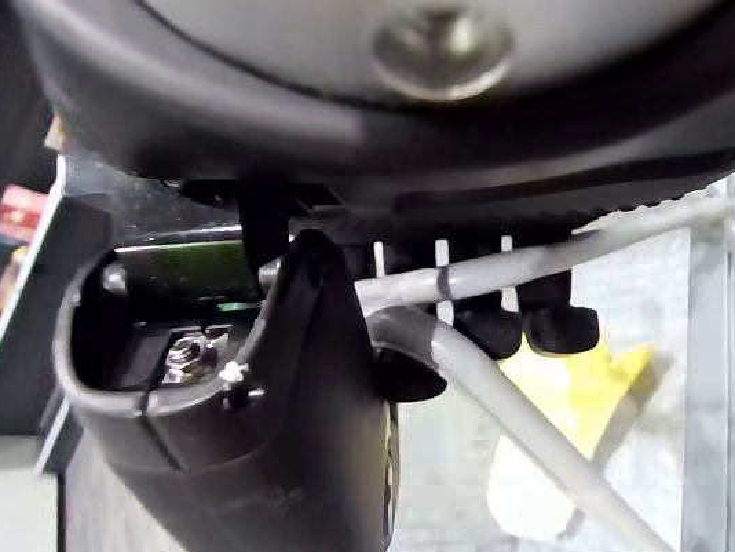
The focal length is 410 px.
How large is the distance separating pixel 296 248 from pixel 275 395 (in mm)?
21

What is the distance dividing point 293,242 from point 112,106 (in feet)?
0.09

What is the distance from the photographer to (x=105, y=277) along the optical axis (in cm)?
6.1

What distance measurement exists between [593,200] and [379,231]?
4.2 centimetres

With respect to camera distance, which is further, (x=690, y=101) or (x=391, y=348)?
(x=391, y=348)

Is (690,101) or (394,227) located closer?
(690,101)

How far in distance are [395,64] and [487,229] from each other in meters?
0.05

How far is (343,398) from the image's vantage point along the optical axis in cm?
6.7

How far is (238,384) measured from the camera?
0.159ft

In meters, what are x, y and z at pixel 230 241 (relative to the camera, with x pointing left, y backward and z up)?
(0.019, -0.059, 0.005)

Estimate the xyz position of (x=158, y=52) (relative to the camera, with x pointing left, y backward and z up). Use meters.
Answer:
(0.021, -0.044, 0.022)

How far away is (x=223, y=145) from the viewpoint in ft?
0.17

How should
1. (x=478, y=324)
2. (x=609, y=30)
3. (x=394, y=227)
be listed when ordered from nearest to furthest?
1. (x=609, y=30)
2. (x=394, y=227)
3. (x=478, y=324)

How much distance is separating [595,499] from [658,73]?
11.2 cm

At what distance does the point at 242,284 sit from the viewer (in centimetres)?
6.3

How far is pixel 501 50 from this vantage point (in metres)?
0.04

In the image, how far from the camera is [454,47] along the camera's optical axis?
0.144 feet

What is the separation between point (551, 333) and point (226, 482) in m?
0.10

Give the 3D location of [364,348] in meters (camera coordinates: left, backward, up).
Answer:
(0.000, -0.077, -0.014)

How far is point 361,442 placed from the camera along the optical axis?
72mm

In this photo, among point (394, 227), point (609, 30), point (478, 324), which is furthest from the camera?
point (478, 324)

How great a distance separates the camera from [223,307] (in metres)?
0.06

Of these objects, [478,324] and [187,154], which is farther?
[478,324]
